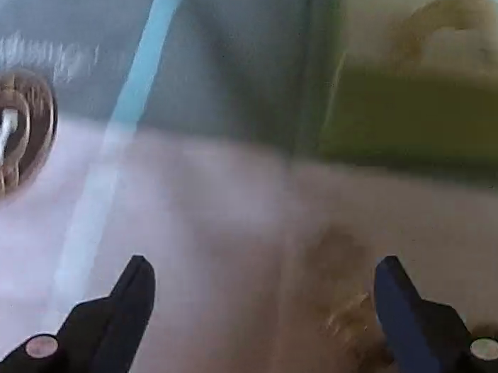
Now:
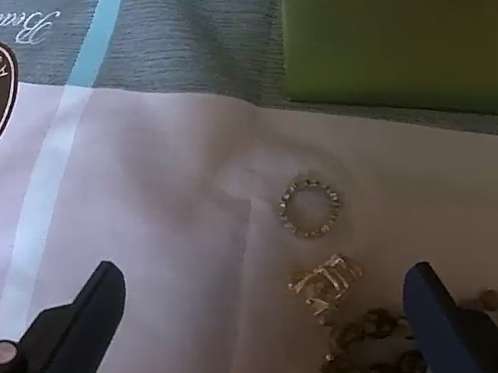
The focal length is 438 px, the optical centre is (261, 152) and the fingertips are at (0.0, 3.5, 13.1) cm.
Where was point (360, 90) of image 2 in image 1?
[384, 149]
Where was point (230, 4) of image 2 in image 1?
[265, 62]
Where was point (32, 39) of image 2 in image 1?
[70, 73]
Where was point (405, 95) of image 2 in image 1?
[420, 156]
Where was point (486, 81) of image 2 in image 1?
[489, 148]
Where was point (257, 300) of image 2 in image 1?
[290, 331]
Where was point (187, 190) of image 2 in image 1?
[226, 234]
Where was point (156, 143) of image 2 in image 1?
[197, 190]
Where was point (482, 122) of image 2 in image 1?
[482, 177]
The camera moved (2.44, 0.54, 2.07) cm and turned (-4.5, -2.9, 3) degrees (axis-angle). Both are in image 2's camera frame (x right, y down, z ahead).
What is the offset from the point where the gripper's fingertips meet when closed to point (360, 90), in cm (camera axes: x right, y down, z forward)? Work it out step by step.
Same point in image 1: (384, 149)
Lens distortion: small
With the camera's turn undone = (384, 149) rotated by (4.5, 2.9, -3) degrees = (408, 107)
Shift in x = 408 − 360 = 48 px
Pixels from centre = 408 − 261 = 147 px
Depth = (focal length × move right − pixels from centre × move ahead) / shift = (438 × 2.44 − 147 × 2.07) / 48 = (1068.72 − 304.29) / 48 = 764.43 / 48 = 15.9 cm
Right of the camera = (x − centre x) × depth / focal length = (360 − 261) × 15.9 / 438 = 3.6 cm
Down from the camera = (y − centre y) × depth / focal length = (90 − 152) × 15.9 / 438 = -2.3 cm
From the fingertips = (right, down, depth) − fingertips = (3.6, -2.3, 15.9) − (0.0, 3.5, 13.1) = (3.6, -5.8, 2.8) cm
Would the fingertips close on that exact spot? no
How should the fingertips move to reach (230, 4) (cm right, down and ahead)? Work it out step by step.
Same point in image 1: (265, 62)
Lens distortion: small
With the camera's turn undone = (265, 62) rotated by (4.5, 2.9, -3) degrees = (282, 25)
Shift in x = 282 − 230 = 52 px
Pixels from centre = 282 − 261 = 21 px
Depth = (focal length × move right − pixels from centre × move ahead) / shift = (438 × 2.44 − 21 × 2.07) / 52 = (1068.72 − 43.47) / 52 = 1025.25 / 52 = 19.7 cm
Right of the camera ≈ -1.5 cm
Down from the camera ≈ -7.0 cm
From the fingertips = (right, down, depth) − fingertips = (-1.5, -7.0, 19.7) − (0.0, 3.5, 13.1) = (-1.5, -10.5, 6.6) cm
Would the fingertips close on that exact spot? no
